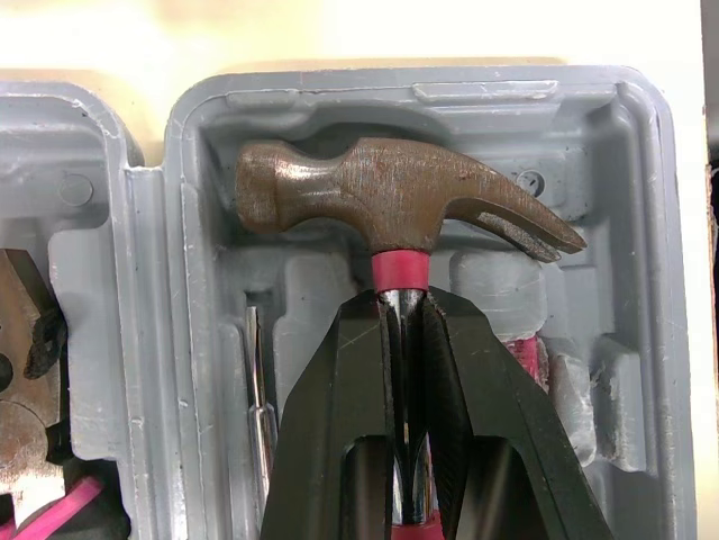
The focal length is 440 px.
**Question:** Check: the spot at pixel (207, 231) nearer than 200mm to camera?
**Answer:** yes

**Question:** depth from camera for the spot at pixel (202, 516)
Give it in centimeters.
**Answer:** 9.9cm.

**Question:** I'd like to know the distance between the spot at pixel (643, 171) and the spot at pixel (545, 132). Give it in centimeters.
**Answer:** roughly 2.6cm

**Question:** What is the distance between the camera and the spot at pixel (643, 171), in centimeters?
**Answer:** The depth is 10.9cm.

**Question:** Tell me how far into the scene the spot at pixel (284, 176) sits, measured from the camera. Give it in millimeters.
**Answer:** The spot at pixel (284, 176) sits about 95mm away.

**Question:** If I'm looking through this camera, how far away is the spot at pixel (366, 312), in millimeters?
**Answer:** 86mm from the camera.

